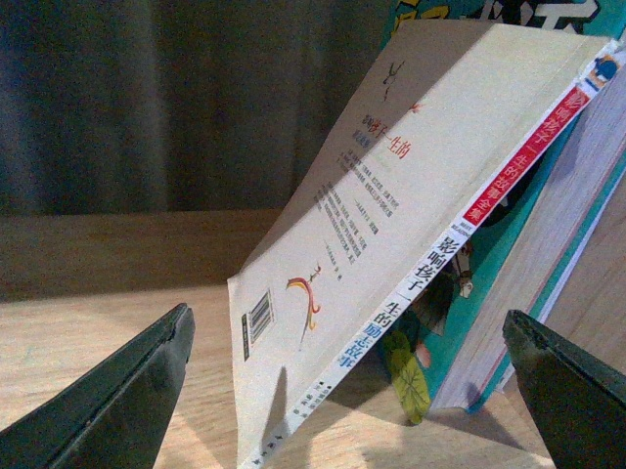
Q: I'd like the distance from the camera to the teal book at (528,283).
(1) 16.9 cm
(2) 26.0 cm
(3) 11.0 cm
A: 1
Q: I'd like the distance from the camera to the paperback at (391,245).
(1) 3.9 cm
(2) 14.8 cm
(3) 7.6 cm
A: 2
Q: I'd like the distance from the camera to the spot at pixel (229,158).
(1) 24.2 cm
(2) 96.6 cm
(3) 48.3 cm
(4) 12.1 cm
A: 3
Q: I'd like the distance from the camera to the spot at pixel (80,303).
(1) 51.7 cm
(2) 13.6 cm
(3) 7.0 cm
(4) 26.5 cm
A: 4
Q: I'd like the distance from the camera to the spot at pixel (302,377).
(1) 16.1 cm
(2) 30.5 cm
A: 1
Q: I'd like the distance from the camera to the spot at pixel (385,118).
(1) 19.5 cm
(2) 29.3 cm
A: 1
